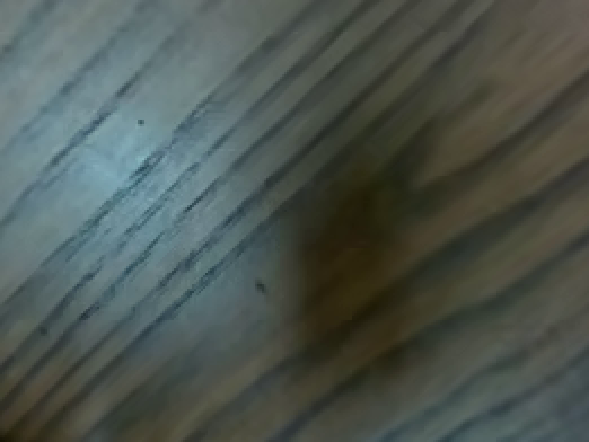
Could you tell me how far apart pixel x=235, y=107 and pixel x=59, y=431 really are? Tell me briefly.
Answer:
Looks like 0.068 meters.
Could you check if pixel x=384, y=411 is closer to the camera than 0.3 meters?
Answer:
yes
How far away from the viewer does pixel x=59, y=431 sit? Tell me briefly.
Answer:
That's 0.130 meters.
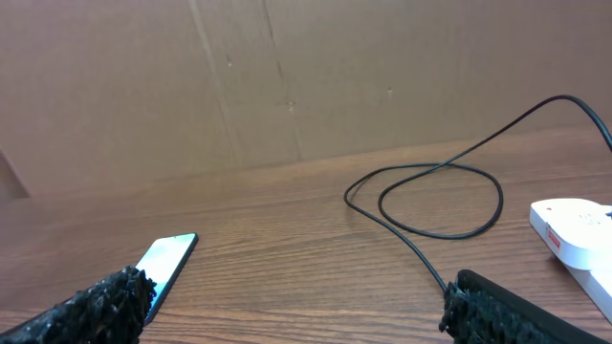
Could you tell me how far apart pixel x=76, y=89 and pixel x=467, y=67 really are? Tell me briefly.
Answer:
Looks like 0.808 meters.
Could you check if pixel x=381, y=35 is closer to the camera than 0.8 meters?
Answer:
yes
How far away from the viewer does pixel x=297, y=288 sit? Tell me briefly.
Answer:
That's 0.337 meters.
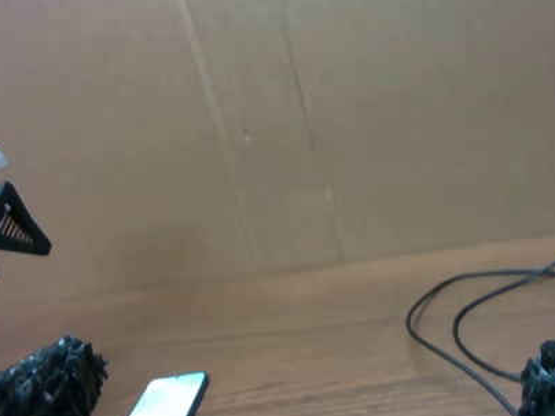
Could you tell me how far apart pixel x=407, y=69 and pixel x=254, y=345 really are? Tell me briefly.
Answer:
Looks like 0.397 meters.
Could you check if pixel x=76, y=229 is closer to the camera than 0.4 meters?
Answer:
no
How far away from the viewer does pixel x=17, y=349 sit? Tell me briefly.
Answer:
That's 0.756 meters.
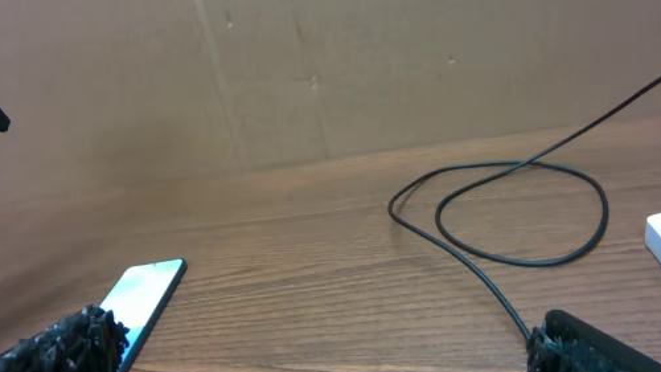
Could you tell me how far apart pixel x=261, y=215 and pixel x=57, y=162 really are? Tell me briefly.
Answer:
Looks like 0.473 meters.
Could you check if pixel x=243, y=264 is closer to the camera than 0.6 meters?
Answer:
yes
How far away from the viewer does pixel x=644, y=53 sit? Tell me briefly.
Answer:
That's 0.504 meters.
